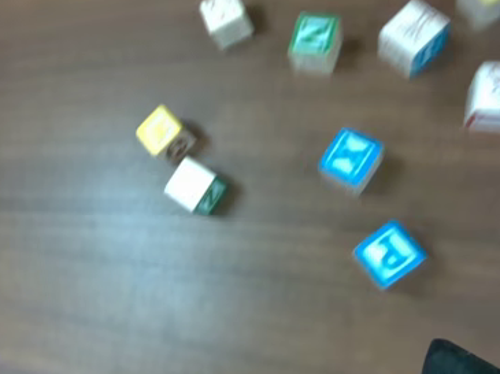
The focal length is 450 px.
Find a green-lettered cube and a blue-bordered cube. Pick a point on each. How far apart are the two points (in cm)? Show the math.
Green-lettered cube: at (317, 39), depth ≈ 31.7 cm
Blue-bordered cube: at (391, 254), depth ≈ 27.0 cm
Offset in the image plane ≈ 15.2 cm
Depth offset = 31.7 - 27.0 = 4.7 cm
Distance = √(offset in the image plane² + depth offset²) = √(15.2² + 4.7²) = 15.9 cm
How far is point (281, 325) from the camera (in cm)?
31.4
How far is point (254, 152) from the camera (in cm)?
34.9
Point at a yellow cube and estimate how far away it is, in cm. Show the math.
Position in the image: (165, 136)
Edges: (150, 152), (180, 122)
Size in pixels = √((180 - 150)² + (152 - 122)²) = 42 px
Physical size ≈ 3.3 cm
Distance = focal length · physical size / size in pixels = 450 · 3.3 / 42 = 35.4 cm
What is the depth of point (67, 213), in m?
0.402
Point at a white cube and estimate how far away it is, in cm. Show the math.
Position in the image: (222, 8)
Edges: (205, 27), (244, 9)
Size in pixels = √((244 - 205)² + (27 - 9)²) = 43 px
Physical size ≈ 3.3 cm
Distance = focal length · physical size / size in pixels = 450 · 3.3 / 43 = 34.5 cm
